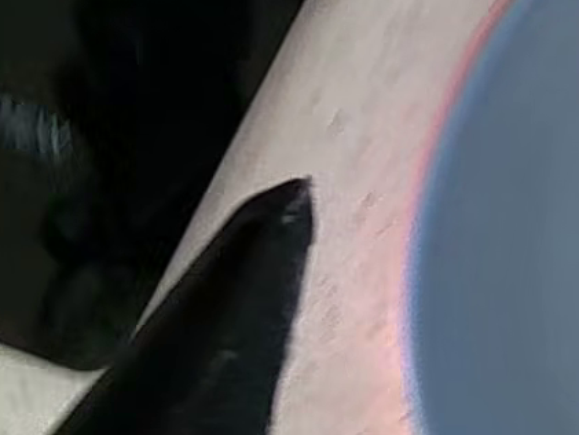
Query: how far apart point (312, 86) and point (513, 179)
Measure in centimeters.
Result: 5.2cm
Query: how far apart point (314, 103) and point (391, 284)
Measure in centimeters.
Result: 4.7cm
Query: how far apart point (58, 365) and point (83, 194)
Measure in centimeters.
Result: 3.8cm
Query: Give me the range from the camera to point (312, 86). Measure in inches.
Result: 8.1in
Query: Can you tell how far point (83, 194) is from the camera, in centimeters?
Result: 20.2cm
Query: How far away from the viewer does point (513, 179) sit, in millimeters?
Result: 208mm
